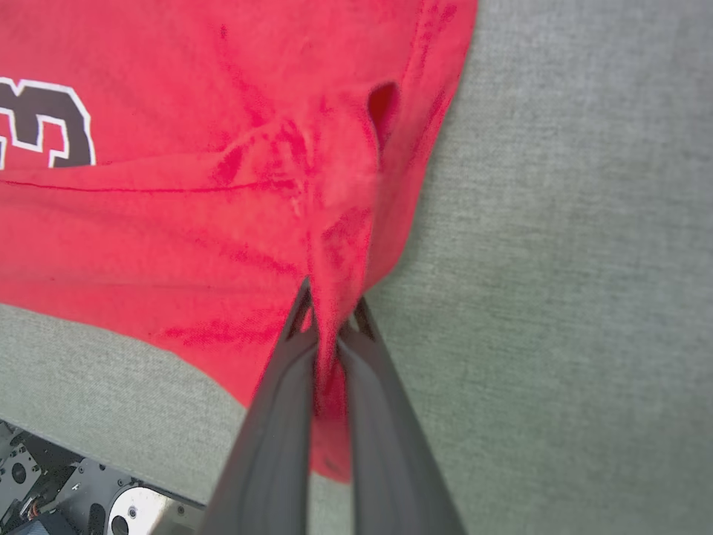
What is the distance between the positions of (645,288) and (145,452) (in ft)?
0.64

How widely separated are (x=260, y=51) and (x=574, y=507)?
18.5cm

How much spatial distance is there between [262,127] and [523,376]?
118mm

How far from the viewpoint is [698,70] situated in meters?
0.11

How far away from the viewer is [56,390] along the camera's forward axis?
0.16m

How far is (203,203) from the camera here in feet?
0.42

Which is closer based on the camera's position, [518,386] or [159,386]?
[518,386]

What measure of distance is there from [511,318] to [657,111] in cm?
7.6

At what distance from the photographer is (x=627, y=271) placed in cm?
11.4

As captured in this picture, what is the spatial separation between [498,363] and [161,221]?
0.13 m

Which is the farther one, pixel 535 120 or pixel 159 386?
pixel 159 386

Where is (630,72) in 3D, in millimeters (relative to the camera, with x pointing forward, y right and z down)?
(113, 83, -59)

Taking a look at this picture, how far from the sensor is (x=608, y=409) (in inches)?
4.60

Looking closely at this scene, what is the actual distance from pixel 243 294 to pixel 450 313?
0.238 ft

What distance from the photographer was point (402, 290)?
0.12 metres

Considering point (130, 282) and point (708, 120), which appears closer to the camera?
point (708, 120)

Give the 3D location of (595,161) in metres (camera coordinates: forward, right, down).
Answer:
(0.115, 0.073, -0.032)

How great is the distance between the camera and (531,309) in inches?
4.69

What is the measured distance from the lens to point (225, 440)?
14.1cm

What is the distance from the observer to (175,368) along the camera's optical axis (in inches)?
5.56

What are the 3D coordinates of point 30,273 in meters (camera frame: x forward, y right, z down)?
(0.141, -0.139, 0.002)
